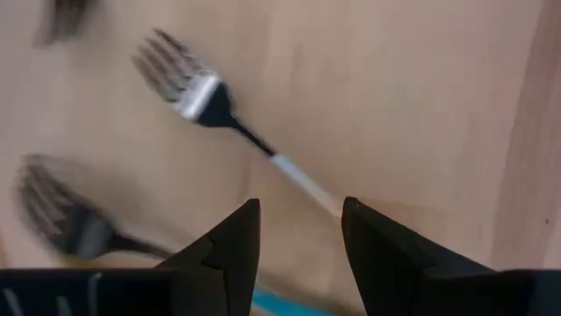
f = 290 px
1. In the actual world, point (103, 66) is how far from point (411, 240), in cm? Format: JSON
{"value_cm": 14.6}
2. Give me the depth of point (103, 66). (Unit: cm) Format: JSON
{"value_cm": 13.3}
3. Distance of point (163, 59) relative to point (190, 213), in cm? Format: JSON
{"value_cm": 7.3}
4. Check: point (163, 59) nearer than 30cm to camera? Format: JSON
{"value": true}
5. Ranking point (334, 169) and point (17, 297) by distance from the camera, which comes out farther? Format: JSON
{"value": "point (334, 169)"}
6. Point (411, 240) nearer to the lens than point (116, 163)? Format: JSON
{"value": true}
